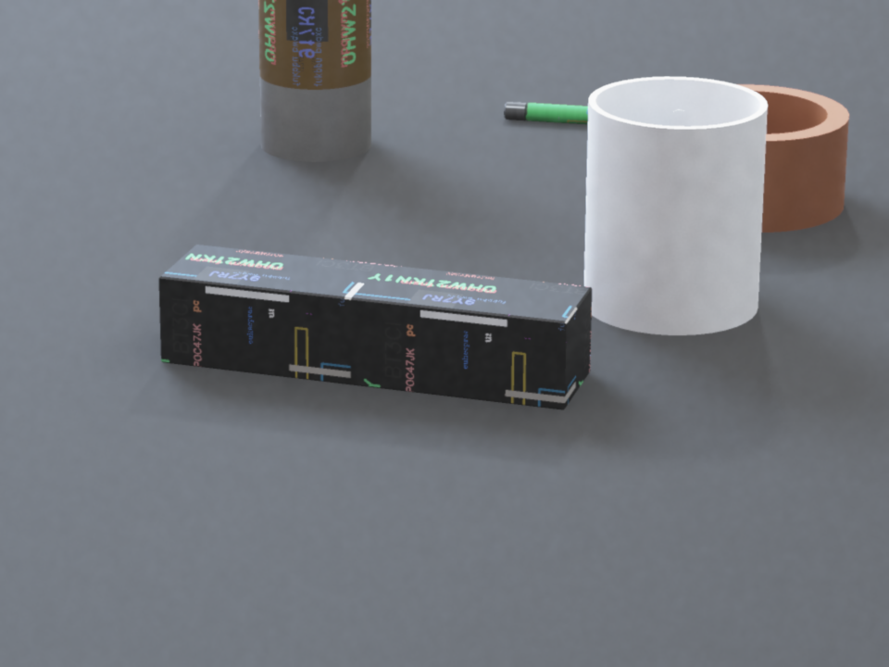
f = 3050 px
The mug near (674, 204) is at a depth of 1.37 m.
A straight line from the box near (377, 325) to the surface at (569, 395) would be 0.09 m long.
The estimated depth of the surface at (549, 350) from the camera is 1.30 m.
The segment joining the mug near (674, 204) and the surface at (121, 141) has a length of 0.40 m.
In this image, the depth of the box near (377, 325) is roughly 1.32 m.
